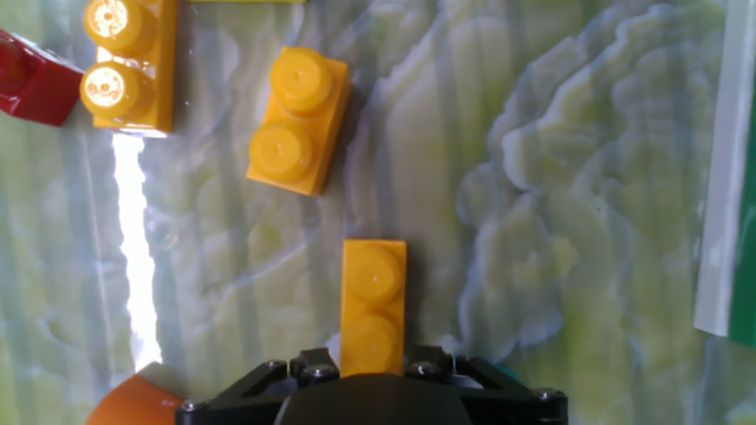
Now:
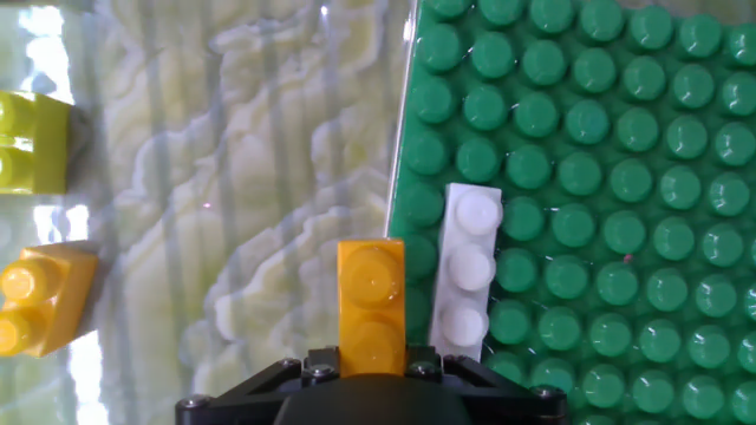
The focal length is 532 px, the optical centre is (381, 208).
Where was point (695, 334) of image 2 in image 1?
out of view
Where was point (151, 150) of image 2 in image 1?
out of view
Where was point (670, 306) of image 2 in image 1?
out of view
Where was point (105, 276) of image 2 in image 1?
[361, 109]
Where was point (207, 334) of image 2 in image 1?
[492, 182]
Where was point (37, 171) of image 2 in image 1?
out of view
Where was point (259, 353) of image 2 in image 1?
[561, 206]
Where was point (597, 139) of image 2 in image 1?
out of view
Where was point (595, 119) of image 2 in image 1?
out of view
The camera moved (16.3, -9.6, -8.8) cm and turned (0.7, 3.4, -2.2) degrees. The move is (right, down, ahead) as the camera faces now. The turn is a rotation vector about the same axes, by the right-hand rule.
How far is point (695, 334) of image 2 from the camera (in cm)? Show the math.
Match in image 1: out of view, so can't triangulate
Estimated depth ≈ 32.7 cm
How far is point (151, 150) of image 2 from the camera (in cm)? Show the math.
Match in image 1: out of view, so can't triangulate
Estimated depth ≈ 36.7 cm
